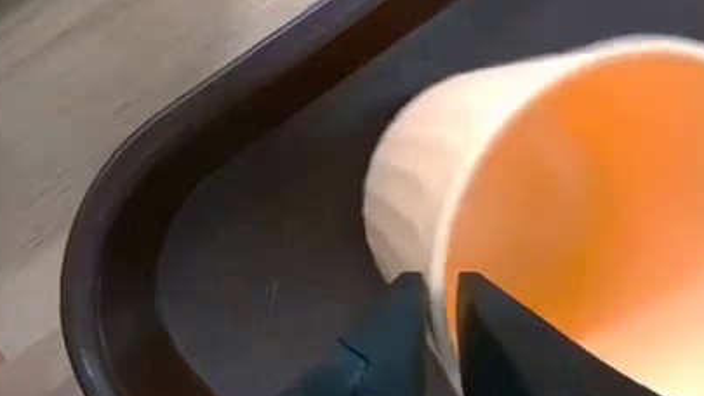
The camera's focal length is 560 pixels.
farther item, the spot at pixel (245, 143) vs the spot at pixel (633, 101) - the spot at pixel (245, 143)
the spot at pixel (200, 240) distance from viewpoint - 17.9 cm
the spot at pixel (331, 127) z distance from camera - 18.3 cm
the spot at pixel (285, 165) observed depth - 18.2 cm
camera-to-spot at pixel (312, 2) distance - 18.2 cm
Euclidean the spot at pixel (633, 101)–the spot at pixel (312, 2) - 10.3 cm
